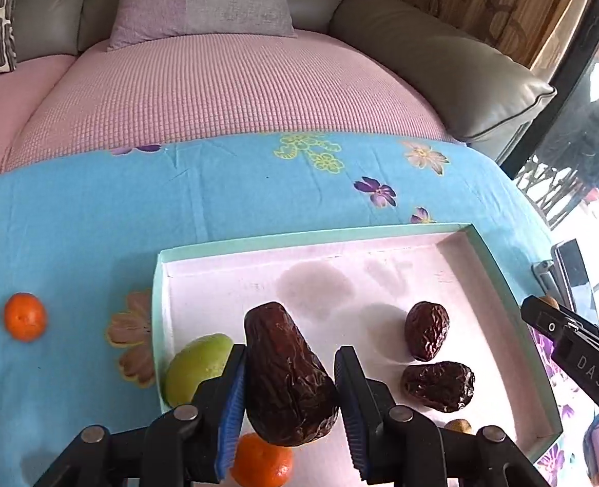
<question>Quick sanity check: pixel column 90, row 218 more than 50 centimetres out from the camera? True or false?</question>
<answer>False</answer>
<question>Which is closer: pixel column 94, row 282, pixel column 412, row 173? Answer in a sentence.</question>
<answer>The closer one is pixel column 94, row 282.</answer>
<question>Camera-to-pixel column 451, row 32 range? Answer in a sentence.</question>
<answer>It's about 55.1 centimetres away.</answer>
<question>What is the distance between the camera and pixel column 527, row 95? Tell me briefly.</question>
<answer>Around 46.1 centimetres.</answer>
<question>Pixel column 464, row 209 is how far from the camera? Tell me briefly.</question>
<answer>Approximately 34.8 centimetres.</answer>
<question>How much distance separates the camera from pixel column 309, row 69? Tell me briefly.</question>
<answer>Depth: 47.9 centimetres.</answer>
